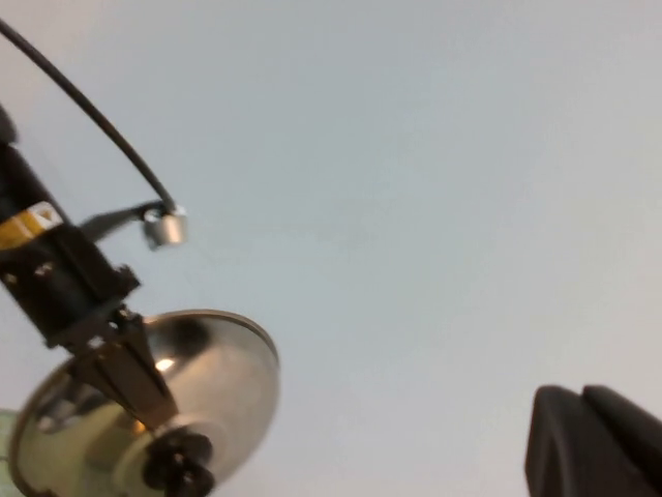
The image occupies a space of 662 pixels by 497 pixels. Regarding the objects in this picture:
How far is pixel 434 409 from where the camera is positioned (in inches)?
26.63

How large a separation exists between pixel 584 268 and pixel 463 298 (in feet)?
0.41

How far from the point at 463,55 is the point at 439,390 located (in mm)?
368

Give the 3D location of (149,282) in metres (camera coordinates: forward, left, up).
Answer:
(0.791, 0.226, -0.025)

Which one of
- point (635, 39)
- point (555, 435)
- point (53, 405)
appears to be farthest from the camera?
point (635, 39)

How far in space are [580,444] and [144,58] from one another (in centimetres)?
76.9

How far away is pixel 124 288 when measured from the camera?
0.41 metres

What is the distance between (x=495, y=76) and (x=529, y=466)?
0.63m

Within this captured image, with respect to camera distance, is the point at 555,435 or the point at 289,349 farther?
the point at 289,349

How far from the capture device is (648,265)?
2.041 feet

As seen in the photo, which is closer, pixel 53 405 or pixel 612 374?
pixel 53 405

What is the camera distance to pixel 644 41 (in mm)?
621

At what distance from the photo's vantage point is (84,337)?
399 mm

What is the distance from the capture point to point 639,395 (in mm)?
623

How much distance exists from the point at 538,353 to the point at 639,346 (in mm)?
95

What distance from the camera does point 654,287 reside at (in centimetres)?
62.1

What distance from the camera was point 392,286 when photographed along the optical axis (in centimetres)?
70.1

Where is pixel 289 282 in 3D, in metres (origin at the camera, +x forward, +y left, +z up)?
(0.743, 0.047, -0.024)

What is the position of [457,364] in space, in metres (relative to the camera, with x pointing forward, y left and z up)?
(0.672, -0.137, -0.110)

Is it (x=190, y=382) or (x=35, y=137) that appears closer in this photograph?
(x=190, y=382)

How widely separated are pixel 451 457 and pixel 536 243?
242 mm

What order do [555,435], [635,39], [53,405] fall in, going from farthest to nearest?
[635,39] → [53,405] → [555,435]

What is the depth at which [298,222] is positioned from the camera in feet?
2.45
